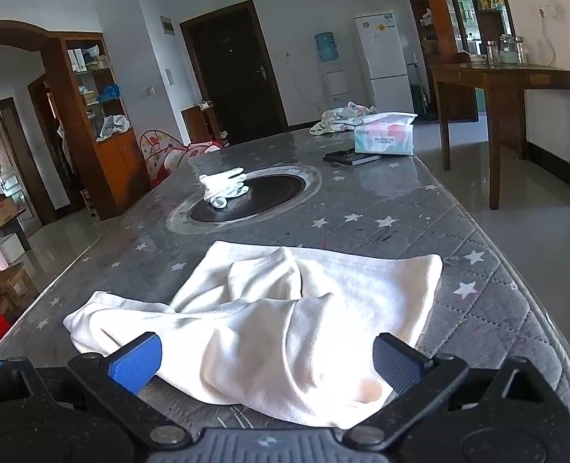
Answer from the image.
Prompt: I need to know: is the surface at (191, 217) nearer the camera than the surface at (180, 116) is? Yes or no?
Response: yes

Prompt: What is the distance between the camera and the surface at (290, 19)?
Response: 3.800 metres

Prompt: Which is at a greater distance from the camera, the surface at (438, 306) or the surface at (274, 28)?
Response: the surface at (274, 28)

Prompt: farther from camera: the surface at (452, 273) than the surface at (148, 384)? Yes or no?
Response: yes

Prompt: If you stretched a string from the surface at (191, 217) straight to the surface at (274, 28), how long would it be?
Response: 4.197 metres

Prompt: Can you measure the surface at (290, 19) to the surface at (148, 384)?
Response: 4.587 metres

